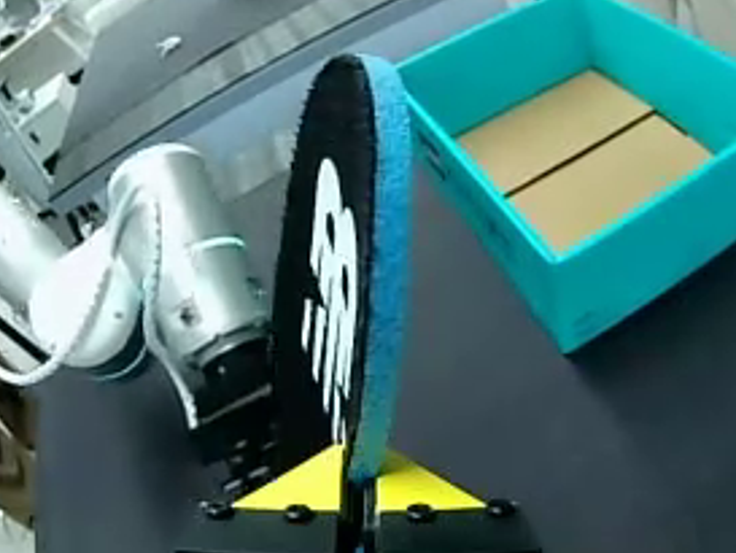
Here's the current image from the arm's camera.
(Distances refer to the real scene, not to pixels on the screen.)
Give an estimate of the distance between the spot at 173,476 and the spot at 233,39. About 1.134 m apart.
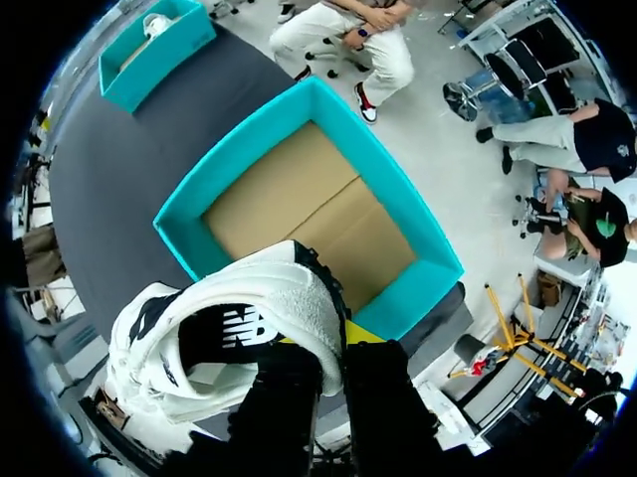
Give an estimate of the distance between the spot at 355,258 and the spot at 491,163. About 1.724 m apart.
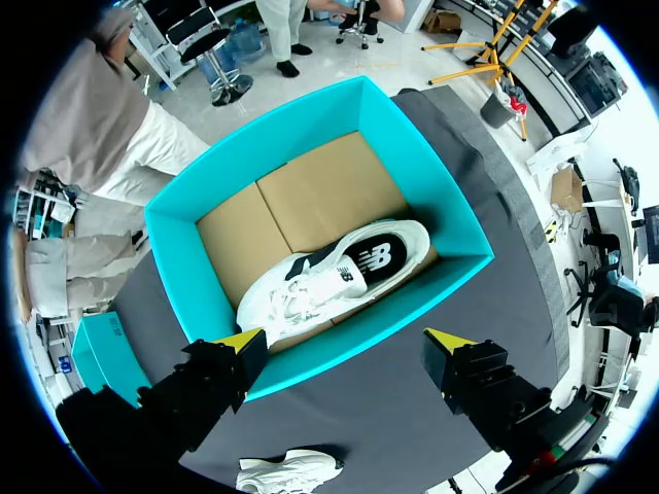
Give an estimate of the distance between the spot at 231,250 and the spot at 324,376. About 0.273 m apart.
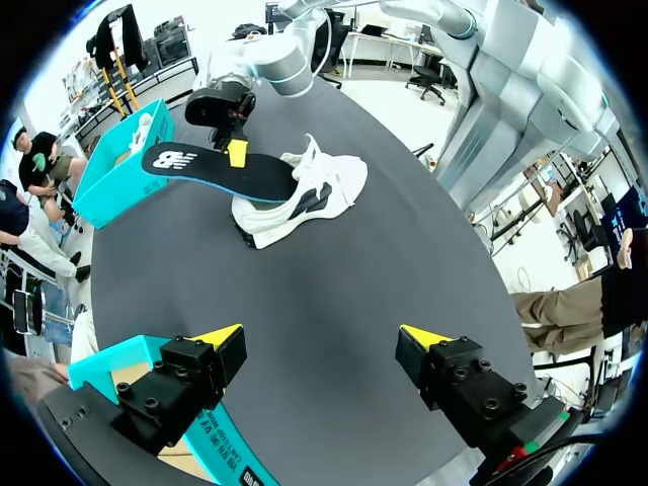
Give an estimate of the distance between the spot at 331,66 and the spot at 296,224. About 3.101 m apart.
